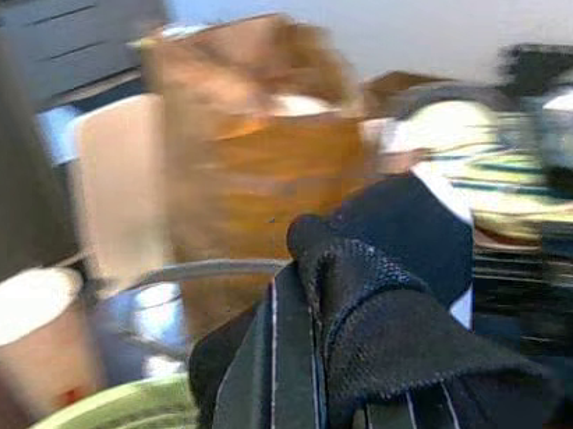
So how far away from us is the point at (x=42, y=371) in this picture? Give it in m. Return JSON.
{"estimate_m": 0.432}
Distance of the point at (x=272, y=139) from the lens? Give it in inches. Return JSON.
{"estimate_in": 12.6}
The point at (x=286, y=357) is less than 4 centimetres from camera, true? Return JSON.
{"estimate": false}
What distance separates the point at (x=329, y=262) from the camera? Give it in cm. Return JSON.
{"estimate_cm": 8.7}
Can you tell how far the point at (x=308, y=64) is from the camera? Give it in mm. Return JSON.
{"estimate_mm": 430}
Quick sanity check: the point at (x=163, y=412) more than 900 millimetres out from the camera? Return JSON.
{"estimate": false}
